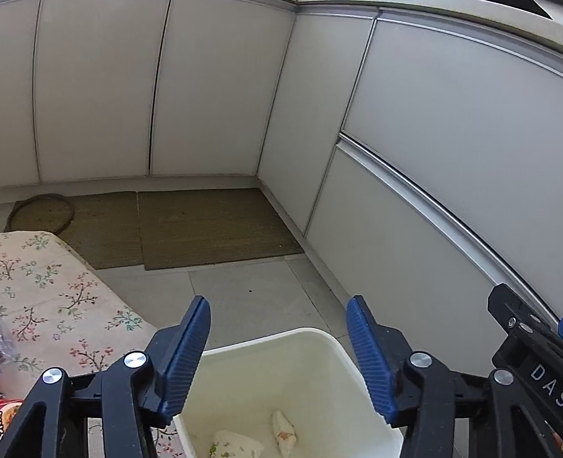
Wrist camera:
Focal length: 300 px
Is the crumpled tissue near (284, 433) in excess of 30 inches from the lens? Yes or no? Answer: no
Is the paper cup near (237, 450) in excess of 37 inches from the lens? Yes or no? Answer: no
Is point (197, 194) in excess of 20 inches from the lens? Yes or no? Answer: yes
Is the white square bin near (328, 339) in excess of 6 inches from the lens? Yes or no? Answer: yes
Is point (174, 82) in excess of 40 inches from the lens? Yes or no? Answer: no
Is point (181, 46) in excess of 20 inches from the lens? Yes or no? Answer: yes
